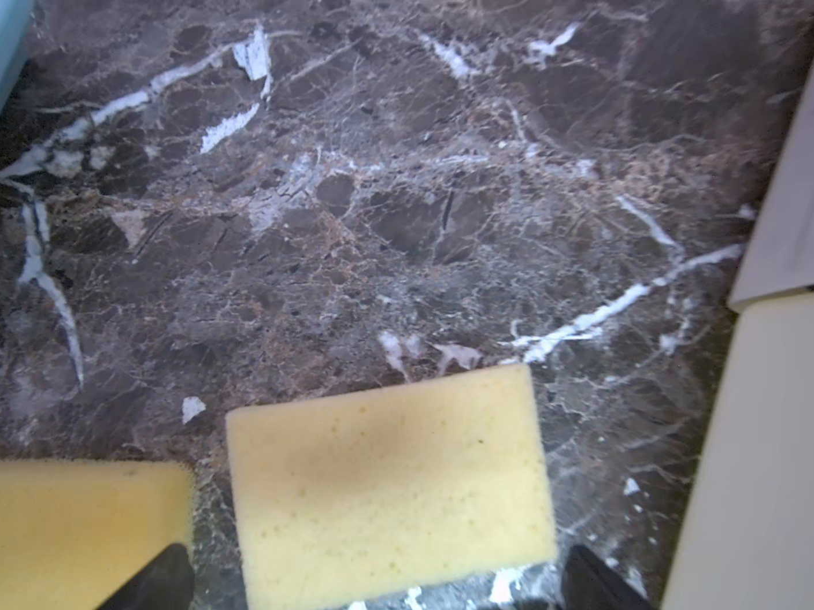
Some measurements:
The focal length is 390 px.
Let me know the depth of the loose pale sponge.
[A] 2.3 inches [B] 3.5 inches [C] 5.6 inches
[C]

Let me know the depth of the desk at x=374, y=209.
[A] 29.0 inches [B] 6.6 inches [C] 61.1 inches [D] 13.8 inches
[B]

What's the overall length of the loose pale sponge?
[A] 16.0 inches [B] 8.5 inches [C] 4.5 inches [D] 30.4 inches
[C]

